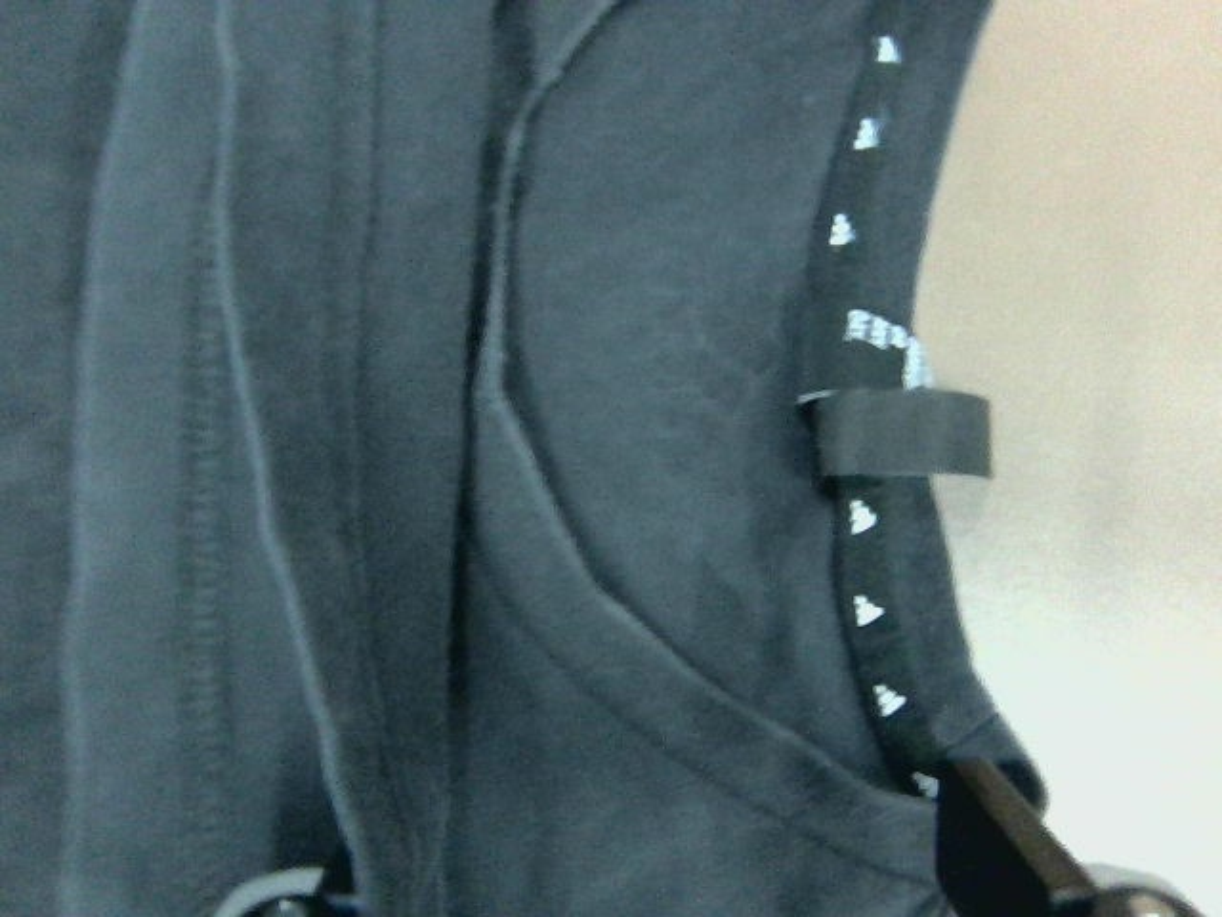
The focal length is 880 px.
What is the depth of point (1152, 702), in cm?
20.3
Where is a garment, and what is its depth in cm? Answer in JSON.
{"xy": [455, 591], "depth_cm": 16.6}
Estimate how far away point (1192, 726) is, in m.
0.205
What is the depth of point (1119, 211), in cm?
22.0
